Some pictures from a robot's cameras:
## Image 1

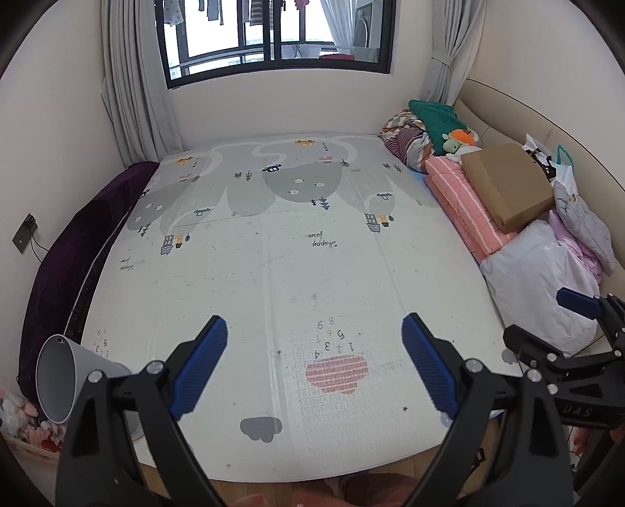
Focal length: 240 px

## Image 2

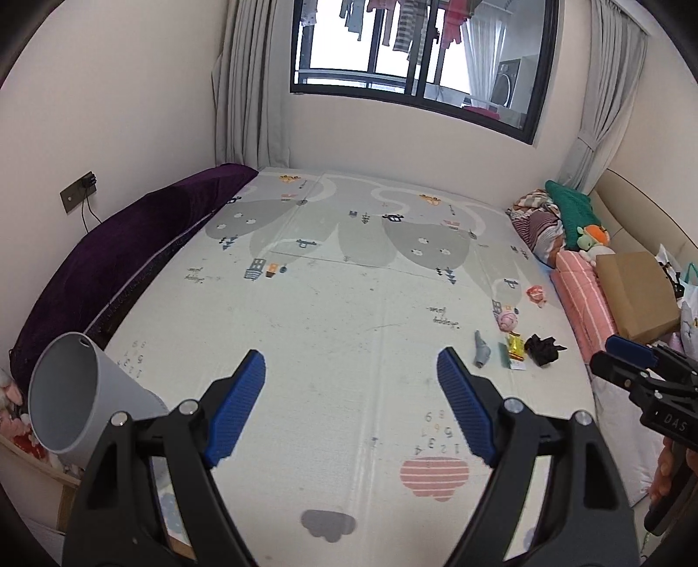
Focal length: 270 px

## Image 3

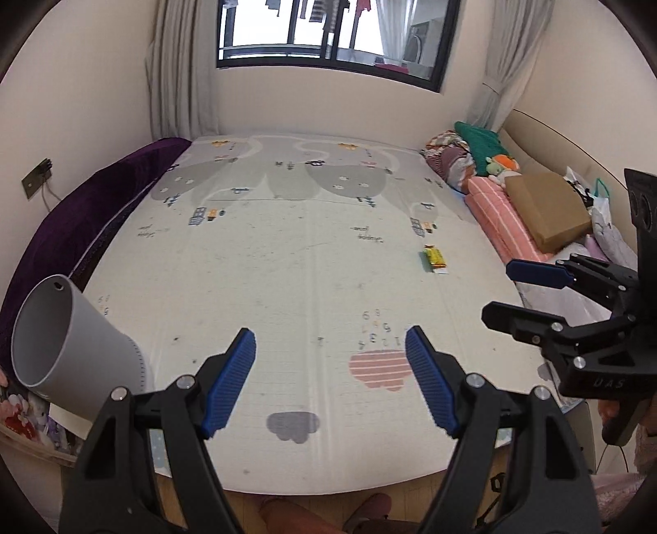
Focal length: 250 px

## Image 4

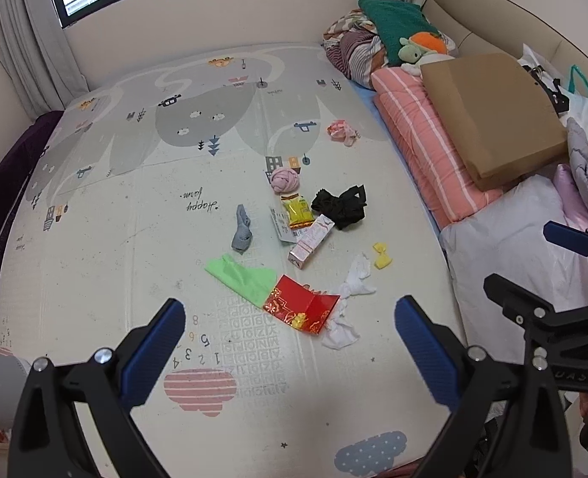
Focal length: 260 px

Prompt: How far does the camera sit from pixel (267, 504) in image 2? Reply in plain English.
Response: Maybe 368 millimetres.

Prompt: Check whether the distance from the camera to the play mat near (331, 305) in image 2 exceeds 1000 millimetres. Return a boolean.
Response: false

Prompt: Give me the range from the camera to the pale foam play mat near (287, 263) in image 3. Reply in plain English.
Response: It's about 724 millimetres away.

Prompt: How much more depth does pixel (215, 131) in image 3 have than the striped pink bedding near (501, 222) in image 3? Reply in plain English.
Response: 518 millimetres, approximately.

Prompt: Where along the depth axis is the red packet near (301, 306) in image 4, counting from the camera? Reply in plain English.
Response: Maybe 538 millimetres.

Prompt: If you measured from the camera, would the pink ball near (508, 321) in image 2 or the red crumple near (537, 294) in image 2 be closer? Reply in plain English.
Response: The pink ball is the nearer one.

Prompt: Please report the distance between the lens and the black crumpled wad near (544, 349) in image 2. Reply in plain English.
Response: Estimated at 645 millimetres.

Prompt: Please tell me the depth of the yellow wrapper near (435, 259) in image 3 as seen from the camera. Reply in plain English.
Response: Looks like 802 millimetres.

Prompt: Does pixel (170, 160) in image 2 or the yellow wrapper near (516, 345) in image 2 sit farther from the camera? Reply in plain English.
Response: Pixel (170, 160) in image 2 is further.

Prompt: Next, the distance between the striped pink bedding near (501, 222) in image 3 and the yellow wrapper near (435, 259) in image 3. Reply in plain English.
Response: Roughly 420 millimetres.

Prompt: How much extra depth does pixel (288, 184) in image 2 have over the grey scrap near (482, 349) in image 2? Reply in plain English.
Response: 689 millimetres more distance.

